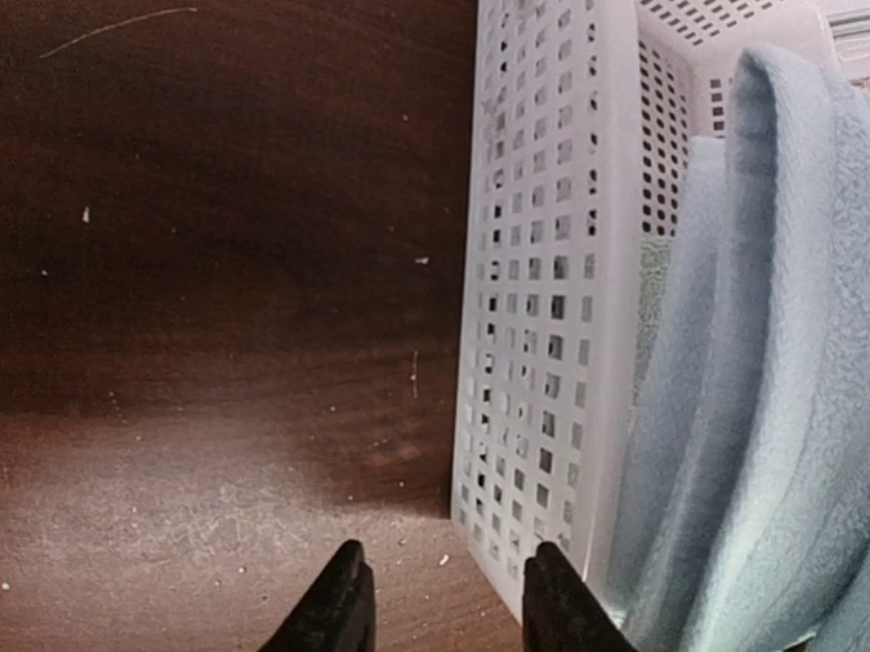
To center the basket at (617, 17) on the gripper's axis, what sideways and vertical motion is required? Give it in inches. Reply in plain English.
1.5 in to the right and 4.1 in up to line up with the basket at (617, 17).
Sideways adjustment for the light blue towel at (804, 428)? Give it in inches. Tell me briefly.
Probably 2.1 in to the right.
